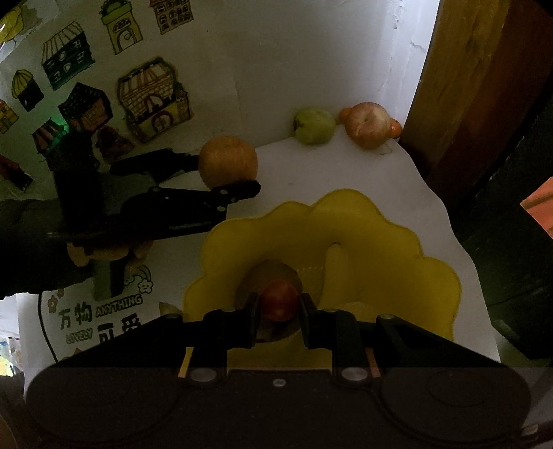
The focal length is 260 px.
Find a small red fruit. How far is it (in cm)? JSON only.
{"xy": [279, 299], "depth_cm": 13.6}
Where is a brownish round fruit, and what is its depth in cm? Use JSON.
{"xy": [256, 276], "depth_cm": 22.5}
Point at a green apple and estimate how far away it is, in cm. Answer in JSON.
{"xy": [315, 126], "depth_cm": 32.6}
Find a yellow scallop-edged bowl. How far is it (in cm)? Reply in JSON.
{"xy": [397, 249], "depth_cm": 19.6}
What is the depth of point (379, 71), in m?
0.302
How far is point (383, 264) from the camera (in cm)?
20.7
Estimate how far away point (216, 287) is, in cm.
20.4
